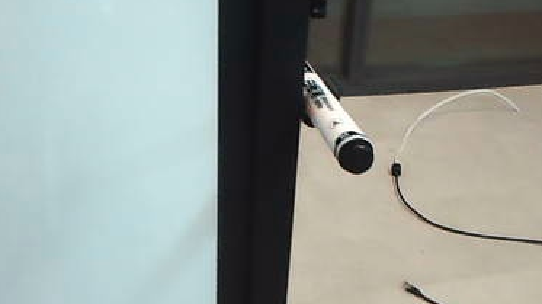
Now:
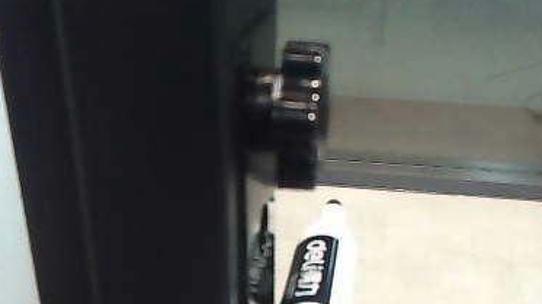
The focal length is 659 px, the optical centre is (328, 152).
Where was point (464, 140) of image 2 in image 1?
hidden
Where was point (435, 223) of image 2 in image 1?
hidden
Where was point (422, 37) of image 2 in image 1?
out of view
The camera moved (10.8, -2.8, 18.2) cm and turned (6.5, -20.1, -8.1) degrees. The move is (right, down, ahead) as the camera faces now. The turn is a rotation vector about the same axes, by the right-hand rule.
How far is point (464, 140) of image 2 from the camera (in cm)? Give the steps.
In image 1: hidden, so can't triangulate
Estimated depth ≈ 183.2 cm
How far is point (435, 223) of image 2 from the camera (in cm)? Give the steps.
In image 1: hidden, so can't triangulate
Estimated depth ≈ 174.8 cm
